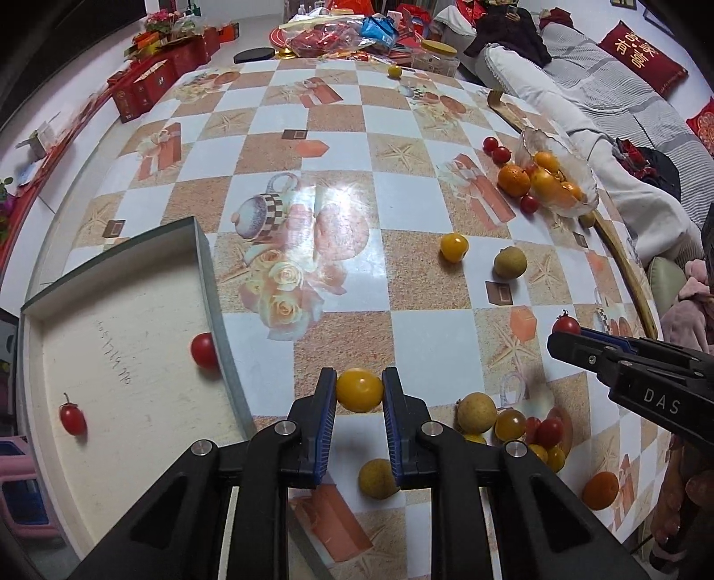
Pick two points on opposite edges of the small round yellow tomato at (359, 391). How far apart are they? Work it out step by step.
Actual size ≈ 1.9 cm
Edges: (359, 367), (359, 412)
Apparent size = 412 - 367 = 45 px
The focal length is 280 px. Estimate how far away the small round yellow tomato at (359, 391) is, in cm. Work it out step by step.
Distance from the camera = focal length * actual size / apparent size = 280 * 1.9 / 45 = 11.8 cm
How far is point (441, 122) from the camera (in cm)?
28.0
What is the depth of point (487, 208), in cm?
23.3
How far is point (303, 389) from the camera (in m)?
0.159
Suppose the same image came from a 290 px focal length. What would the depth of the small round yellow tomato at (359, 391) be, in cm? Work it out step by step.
Distance from the camera = focal length * actual size / apparent size = 290 * 1.9 / 45 = 12.2 cm
